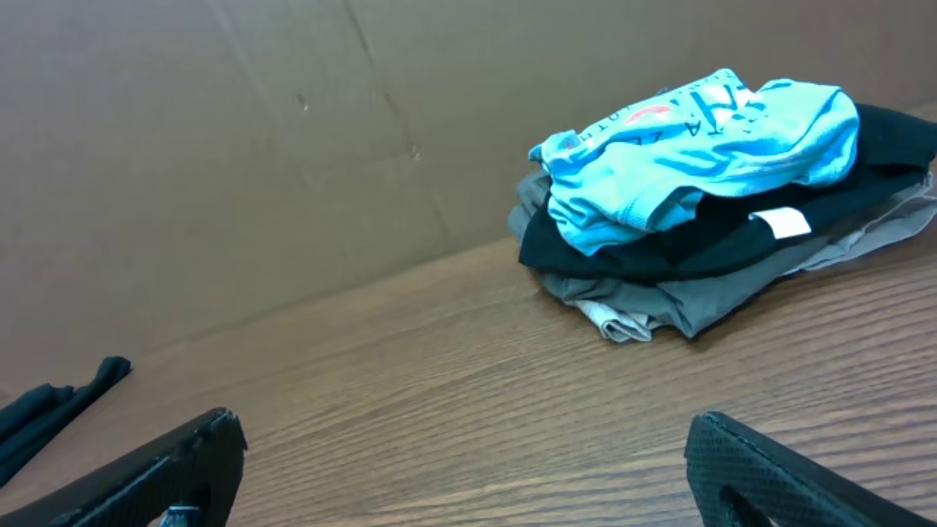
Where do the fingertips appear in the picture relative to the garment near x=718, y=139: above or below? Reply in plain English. The fingertips appear below the garment near x=718, y=139 in the picture.
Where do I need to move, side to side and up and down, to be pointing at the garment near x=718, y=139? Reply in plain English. Approximately 18.7 centimetres right and 0.8 centimetres up.
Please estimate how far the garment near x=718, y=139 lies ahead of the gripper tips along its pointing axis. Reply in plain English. About 28.7 centimetres, forward only.
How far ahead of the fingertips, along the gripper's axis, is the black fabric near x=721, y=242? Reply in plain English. About 24.8 centimetres, forward only.
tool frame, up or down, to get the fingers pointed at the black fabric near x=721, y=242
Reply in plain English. In gripper coordinates, the vertical direction toward the black fabric near x=721, y=242 is down.
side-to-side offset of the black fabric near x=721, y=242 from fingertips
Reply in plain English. Roughly 18.5 centimetres right for the black fabric near x=721, y=242.
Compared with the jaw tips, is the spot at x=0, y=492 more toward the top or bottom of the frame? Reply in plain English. The spot at x=0, y=492 is nearer the bottom of the frame than the jaw tips.
